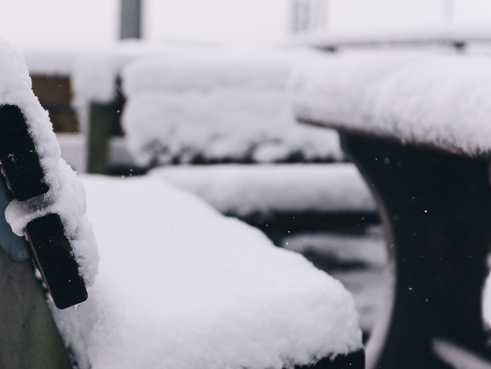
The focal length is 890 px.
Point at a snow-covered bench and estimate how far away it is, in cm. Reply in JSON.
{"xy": [239, 134], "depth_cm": 327.8}
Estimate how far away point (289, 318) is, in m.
1.303
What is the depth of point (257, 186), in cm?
294.6
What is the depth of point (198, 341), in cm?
124.5
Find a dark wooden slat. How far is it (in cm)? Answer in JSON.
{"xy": [16, 151], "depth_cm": 114.4}
